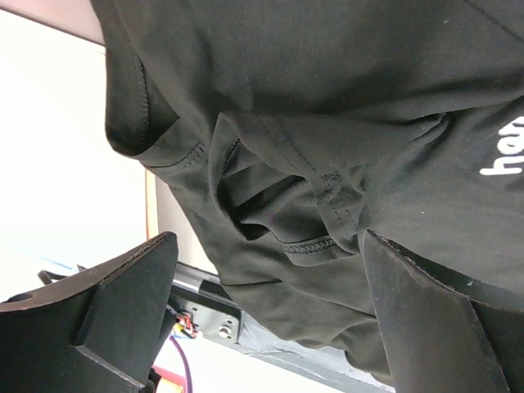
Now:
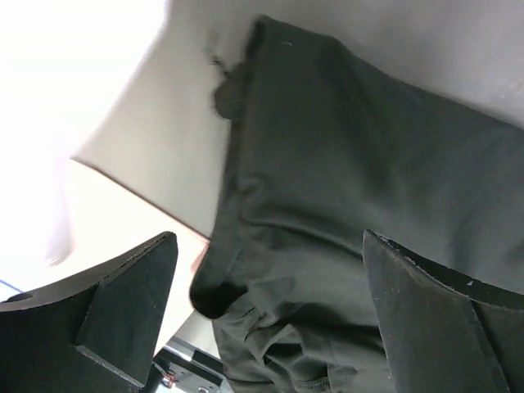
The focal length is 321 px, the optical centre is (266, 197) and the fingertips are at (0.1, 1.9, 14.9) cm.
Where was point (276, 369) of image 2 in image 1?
[274, 256]
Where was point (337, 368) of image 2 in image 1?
[330, 196]
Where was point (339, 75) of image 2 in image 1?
out of view
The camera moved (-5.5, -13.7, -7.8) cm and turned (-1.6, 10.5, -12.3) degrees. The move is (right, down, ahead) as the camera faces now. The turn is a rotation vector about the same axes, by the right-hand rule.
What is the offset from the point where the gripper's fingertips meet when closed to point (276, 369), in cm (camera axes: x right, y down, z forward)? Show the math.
In image 1: (274, 256)
Lens distortion: small
With the camera's turn undone = (274, 256) rotated by (1.6, -10.5, 12.3) degrees = (203, 242)
Disparity in y = 242 - 369 = -127 px
Pixels from centre = 242 - 197 = 45 px
Depth = (focal length × move down - pixels from centre × move ahead) / disparity = (321 × (-13.7) - 45 × (-7.8)) / (-127) = (-4397.7 - (-351)) / (-127) = -4046.7 / (-127) = 31.9 cm
Right of the camera ≈ 1.0 cm
Down from the camera ≈ 17.3 cm
Offset = (right, down, depth) - fingertips = (1.0, 17.3, 31.9) - (0.1, 1.9, 14.9) = (0.9, 15.4, 17.0) cm
Between the fingers? no
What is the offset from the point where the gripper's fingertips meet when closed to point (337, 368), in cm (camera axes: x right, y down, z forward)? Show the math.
In image 1: (330, 196)
Lens distortion: small
With the camera's turn undone = (330, 196) rotated by (1.6, -10.5, 12.3) degrees = (271, 194)
Disparity in y = 194 - 368 = -174 px
Pixels from centre = 194 - 197 = -3 px
Depth = (focal length × move down - pixels from centre × move ahead) / disparity = (321 × (-13.7) - (-3) × (-7.8)) / (-174) = (-4397.7 - 23.4) / (-174) = -4421.1 / (-174) = 25.4 cm
Right of the camera ≈ 5.7 cm
Down from the camera ≈ 13.7 cm
Offset = (right, down, depth) - fingertips = (5.7, 13.7, 25.4) - (0.1, 1.9, 14.9) = (5.6, 11.8, 10.5) cm
Between the fingers? no
